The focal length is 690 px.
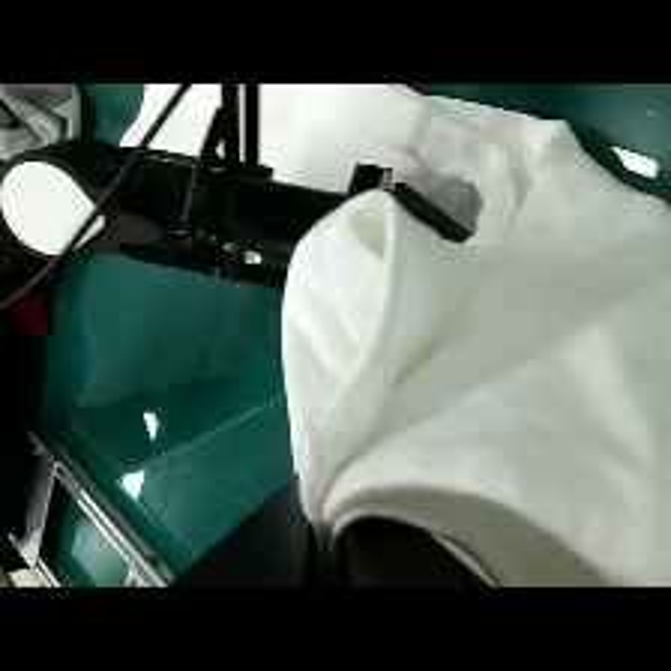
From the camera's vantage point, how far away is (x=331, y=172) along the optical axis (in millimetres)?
484

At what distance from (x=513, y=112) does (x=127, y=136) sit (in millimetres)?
374

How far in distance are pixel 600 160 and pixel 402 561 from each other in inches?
13.18

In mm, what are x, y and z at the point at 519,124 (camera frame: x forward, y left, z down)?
(393, -130, -142)

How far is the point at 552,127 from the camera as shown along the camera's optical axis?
1.248 feet

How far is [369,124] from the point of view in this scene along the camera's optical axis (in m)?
0.46

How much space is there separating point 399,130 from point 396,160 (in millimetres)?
19

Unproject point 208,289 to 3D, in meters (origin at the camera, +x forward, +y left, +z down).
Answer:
(0.589, 0.071, -0.072)

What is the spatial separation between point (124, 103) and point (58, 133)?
0.10 metres

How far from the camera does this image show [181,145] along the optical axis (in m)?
0.57

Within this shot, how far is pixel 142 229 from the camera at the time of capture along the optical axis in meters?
0.35

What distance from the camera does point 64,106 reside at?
2.229 feet

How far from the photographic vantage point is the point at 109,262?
683 mm

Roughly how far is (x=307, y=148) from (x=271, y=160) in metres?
0.03

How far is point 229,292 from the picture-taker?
0.57 meters

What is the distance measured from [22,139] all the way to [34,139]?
16 mm

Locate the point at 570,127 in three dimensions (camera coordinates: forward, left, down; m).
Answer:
(0.382, -0.155, -0.136)

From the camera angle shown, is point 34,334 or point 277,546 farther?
point 34,334

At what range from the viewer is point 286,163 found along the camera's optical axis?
508 mm
